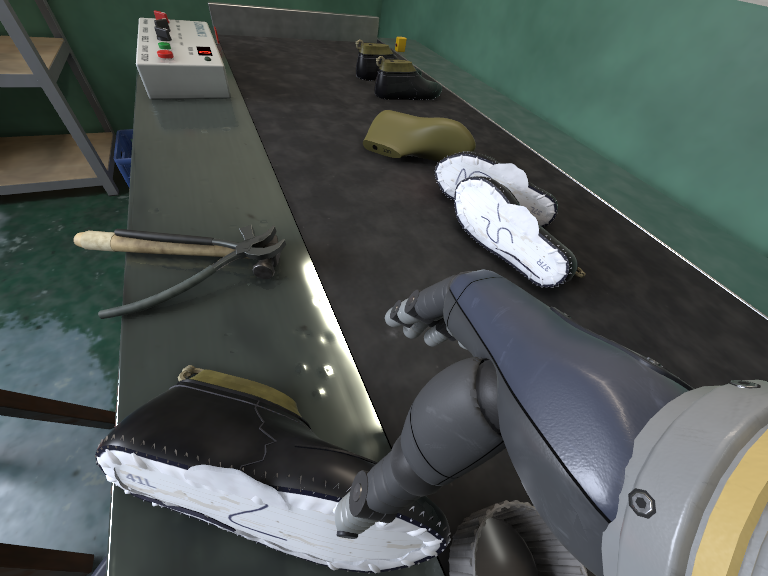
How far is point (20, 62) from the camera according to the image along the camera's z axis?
113.2 cm

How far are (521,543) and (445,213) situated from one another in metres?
0.466

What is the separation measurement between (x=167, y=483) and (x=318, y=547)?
113mm

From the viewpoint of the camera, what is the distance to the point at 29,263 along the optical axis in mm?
1168

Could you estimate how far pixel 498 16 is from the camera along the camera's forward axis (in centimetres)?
110.1

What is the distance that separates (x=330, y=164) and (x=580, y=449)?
64.3 cm

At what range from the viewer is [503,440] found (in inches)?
3.56

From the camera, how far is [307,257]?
0.445 meters

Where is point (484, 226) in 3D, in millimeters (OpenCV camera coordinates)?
(161, -99, 495)

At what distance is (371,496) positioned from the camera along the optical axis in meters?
0.124

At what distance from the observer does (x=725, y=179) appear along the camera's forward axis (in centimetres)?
69.4

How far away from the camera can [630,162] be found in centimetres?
84.8

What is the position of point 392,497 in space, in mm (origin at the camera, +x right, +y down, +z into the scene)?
(3, 80, 118)

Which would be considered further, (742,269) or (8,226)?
(8,226)

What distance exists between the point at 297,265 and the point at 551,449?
40.4 cm

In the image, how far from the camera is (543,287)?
1.555 ft

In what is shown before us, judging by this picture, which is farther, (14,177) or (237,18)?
(14,177)

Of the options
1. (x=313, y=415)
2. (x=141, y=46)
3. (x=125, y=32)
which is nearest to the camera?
(x=313, y=415)

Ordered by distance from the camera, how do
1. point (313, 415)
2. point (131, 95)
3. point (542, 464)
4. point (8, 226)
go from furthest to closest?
1. point (131, 95)
2. point (8, 226)
3. point (313, 415)
4. point (542, 464)

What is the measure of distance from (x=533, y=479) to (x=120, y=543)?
0.316 meters

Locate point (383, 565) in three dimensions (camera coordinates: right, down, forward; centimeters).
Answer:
(0.0, 19.1, 21.2)

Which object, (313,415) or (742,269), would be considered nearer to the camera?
(313,415)

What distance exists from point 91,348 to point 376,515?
1282mm
